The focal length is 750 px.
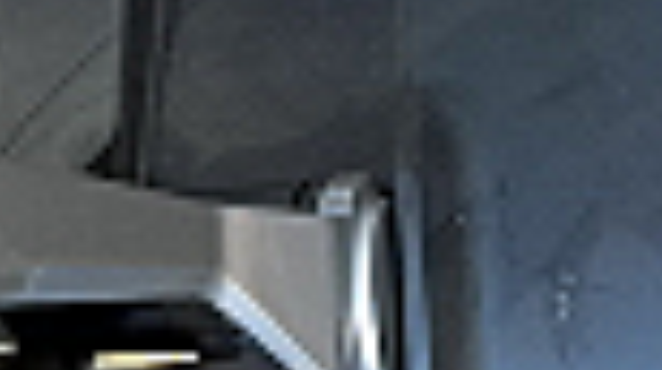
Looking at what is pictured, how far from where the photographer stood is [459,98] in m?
0.418

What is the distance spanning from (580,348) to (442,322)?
68mm

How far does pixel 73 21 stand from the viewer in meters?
0.516

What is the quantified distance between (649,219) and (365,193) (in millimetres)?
142

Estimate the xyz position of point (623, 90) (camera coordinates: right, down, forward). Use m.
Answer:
(0.149, -0.048, 0.393)

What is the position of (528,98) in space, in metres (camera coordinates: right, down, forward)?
(0.105, -0.045, 0.406)

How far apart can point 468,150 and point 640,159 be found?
0.085m

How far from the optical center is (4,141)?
20.07 inches

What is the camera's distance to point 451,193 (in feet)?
1.327

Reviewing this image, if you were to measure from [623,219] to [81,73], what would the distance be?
34.9 cm

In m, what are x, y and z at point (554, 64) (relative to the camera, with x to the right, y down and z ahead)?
(0.118, -0.063, 0.407)

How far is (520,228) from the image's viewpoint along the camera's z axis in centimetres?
39.0

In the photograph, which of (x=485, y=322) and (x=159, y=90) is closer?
(x=485, y=322)

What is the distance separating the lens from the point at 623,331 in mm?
364

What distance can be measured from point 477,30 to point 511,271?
0.445ft

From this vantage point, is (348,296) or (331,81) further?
(331,81)

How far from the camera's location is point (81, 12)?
51.6 centimetres

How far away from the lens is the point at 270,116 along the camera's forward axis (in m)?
0.482

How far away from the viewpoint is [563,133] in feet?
1.301

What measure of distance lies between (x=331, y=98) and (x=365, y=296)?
6.78 inches
